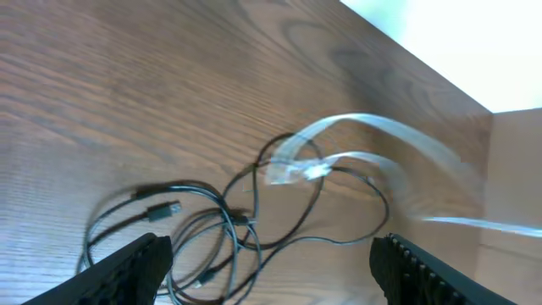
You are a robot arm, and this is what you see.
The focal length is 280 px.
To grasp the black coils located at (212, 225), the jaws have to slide left.
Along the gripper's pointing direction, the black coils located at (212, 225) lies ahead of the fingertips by 21 centimeters.
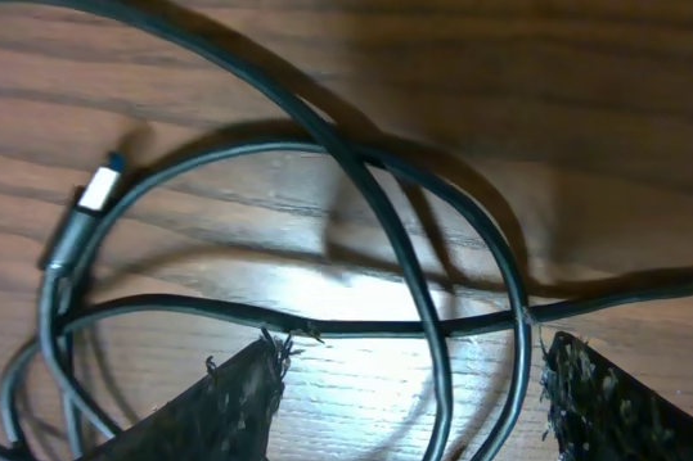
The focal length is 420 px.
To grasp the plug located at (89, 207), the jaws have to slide left.
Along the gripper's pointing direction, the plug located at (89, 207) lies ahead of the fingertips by 4 centimeters.
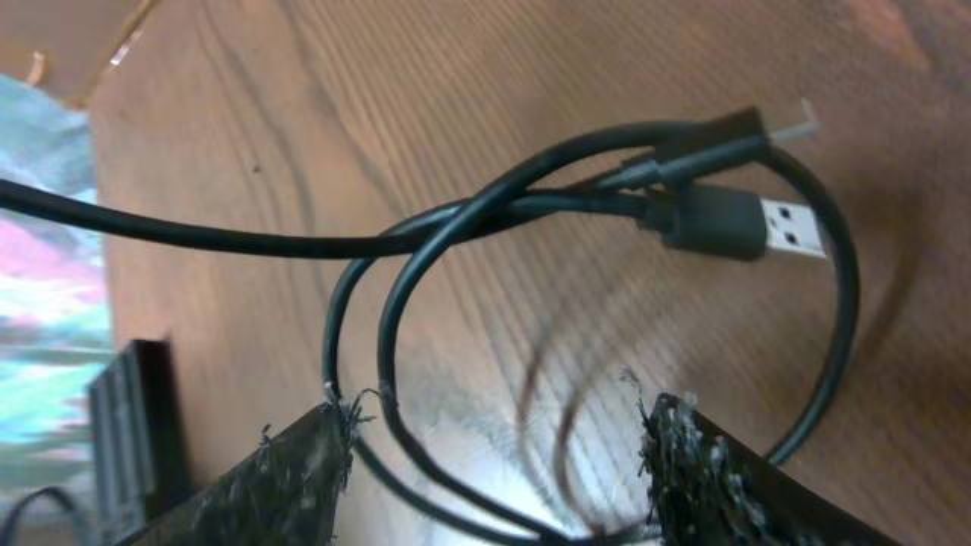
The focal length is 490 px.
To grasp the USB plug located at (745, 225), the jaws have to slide right.
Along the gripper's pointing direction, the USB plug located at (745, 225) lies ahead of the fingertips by 2 centimeters.
